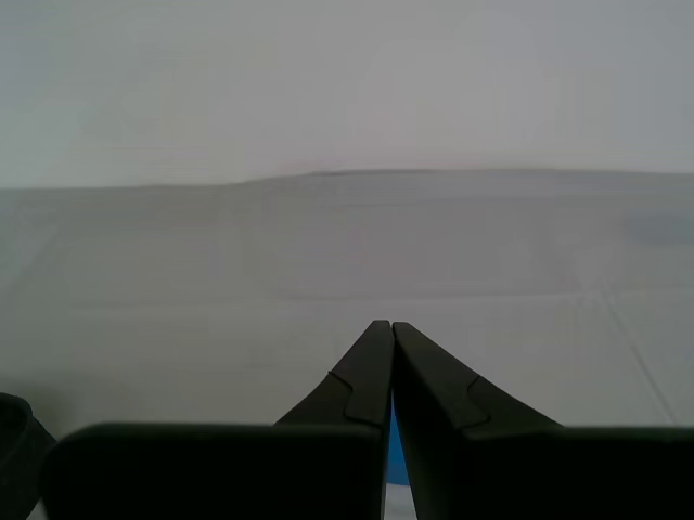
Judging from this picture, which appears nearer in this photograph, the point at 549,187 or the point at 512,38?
the point at 512,38

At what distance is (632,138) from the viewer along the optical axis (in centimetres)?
50.8

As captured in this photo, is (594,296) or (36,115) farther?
(36,115)

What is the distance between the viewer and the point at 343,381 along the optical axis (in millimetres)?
70

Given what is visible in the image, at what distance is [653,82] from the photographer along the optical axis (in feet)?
1.539

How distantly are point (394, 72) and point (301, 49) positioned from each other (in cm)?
10.6

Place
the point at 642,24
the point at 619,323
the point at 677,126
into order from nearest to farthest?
the point at 619,323 < the point at 642,24 < the point at 677,126

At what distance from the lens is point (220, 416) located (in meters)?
0.329

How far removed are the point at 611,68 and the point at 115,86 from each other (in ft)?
1.853

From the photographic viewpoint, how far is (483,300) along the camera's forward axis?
1.334ft

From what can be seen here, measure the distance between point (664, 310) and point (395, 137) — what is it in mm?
340

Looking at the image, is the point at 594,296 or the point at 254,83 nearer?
the point at 594,296

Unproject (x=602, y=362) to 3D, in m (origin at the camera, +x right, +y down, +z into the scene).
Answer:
(0.211, 0.085, 0.353)

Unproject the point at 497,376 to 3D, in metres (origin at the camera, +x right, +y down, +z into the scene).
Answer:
(0.119, 0.095, 0.346)

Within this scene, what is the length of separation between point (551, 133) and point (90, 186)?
0.598m

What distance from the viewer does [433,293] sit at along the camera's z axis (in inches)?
16.40

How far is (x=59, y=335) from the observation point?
1.276ft

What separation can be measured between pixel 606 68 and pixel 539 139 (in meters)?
0.098

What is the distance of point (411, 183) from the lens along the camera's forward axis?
0.539m

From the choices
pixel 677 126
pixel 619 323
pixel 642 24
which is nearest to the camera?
pixel 619 323

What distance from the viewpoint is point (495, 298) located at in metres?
0.408

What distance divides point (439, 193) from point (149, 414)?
390 millimetres

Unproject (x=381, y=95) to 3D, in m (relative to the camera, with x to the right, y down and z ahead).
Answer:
(0.032, -0.195, 0.490)
